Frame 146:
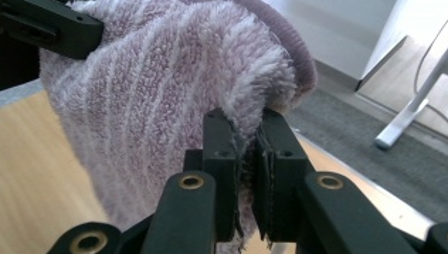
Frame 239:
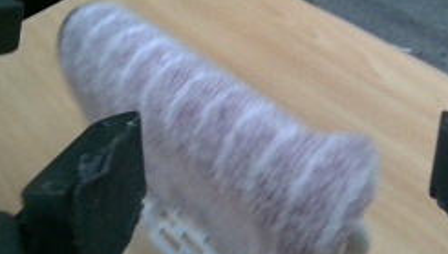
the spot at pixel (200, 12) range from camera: 477 millimetres
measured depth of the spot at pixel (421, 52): 1225 millimetres
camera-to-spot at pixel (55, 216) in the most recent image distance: 64 millimetres
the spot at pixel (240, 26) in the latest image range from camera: 451 millimetres
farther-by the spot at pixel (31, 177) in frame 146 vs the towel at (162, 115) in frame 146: 285 millimetres
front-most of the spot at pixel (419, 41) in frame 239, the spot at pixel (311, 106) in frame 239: the spot at pixel (311, 106) in frame 239
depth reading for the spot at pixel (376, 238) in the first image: 54 millimetres
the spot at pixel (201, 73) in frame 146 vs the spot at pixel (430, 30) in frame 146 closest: the spot at pixel (201, 73) in frame 146
